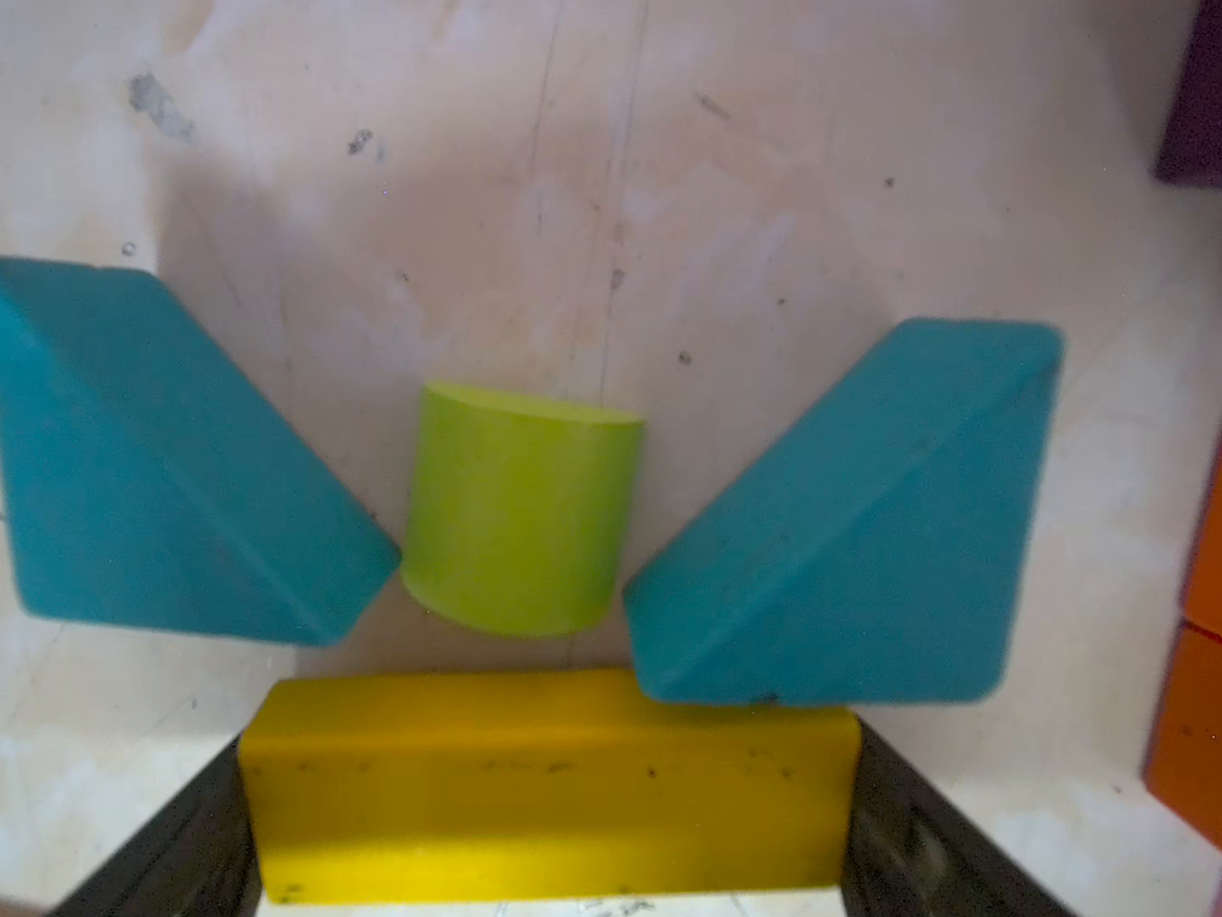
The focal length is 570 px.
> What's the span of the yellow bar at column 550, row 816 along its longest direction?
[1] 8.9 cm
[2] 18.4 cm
[1]
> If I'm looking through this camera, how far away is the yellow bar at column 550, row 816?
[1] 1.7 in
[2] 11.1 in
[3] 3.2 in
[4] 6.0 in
[3]
